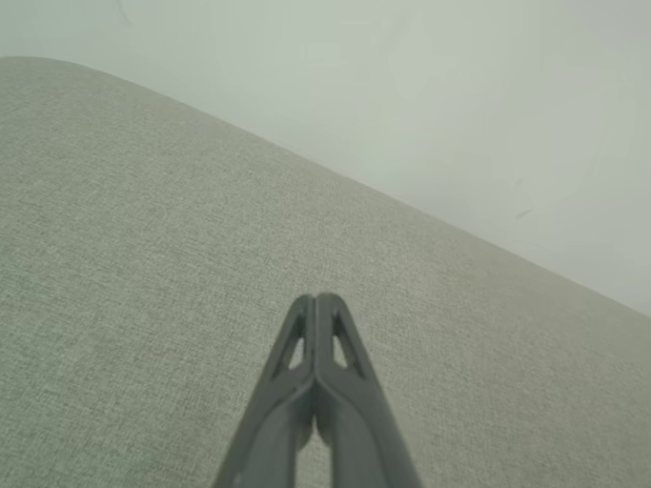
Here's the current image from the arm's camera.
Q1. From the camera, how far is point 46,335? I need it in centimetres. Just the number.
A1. 18.7

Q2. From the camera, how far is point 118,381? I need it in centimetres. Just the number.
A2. 18.3

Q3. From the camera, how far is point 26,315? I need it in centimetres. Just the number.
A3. 19.1

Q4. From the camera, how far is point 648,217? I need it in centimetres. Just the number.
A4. 65.2

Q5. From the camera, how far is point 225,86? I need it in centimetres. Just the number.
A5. 62.0

